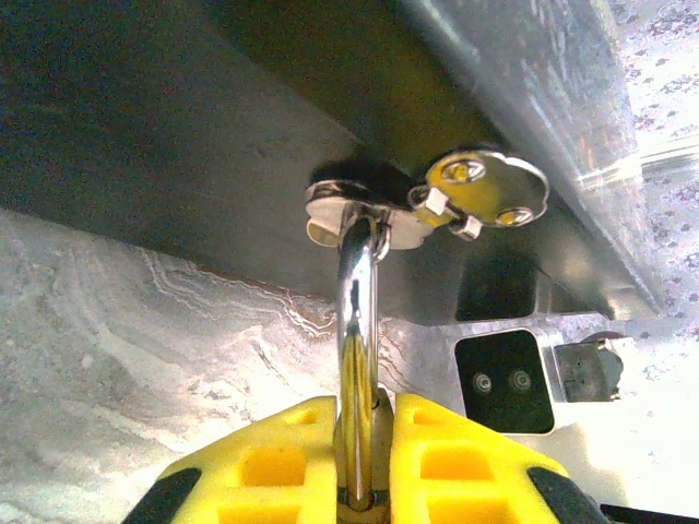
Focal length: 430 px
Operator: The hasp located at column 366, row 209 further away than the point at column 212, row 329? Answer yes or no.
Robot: no
